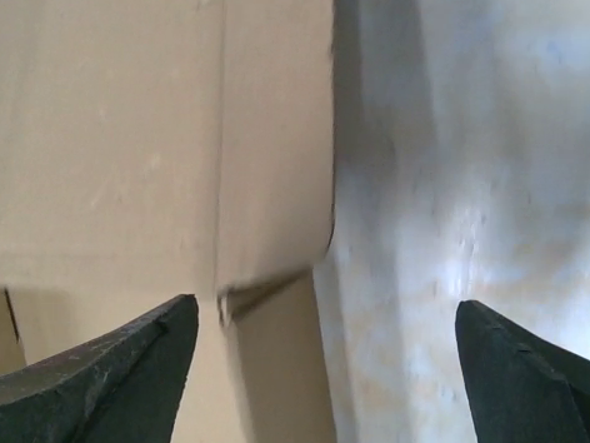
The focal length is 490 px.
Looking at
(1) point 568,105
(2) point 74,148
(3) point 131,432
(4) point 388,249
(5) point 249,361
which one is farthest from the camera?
(2) point 74,148

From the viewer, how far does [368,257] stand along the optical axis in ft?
0.69

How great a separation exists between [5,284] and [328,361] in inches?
6.36

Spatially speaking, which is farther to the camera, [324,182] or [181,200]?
[181,200]

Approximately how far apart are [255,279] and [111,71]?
118 mm

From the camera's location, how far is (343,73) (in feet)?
0.65

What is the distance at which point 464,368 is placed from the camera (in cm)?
13.5

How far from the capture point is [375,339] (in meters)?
0.22

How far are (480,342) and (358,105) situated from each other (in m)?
0.11

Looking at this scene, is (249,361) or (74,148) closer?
(249,361)

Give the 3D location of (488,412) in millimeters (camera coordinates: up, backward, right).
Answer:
(-46, -113, 47)

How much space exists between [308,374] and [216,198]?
0.09 metres

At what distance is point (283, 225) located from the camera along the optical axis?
165 mm

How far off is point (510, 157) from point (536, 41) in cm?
3.9

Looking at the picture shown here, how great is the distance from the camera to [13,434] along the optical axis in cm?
6.3

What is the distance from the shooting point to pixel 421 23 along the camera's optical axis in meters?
0.18

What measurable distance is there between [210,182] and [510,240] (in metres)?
0.11

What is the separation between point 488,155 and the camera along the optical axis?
176mm

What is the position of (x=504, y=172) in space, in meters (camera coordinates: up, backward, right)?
(0.018, -0.174, 0.076)

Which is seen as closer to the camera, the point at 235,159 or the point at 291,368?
the point at 235,159

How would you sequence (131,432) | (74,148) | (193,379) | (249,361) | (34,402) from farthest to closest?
1. (193,379)
2. (74,148)
3. (249,361)
4. (131,432)
5. (34,402)

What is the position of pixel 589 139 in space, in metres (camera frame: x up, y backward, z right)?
(0.028, -0.158, 0.099)

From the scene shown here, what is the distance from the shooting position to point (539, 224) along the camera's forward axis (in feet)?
0.56
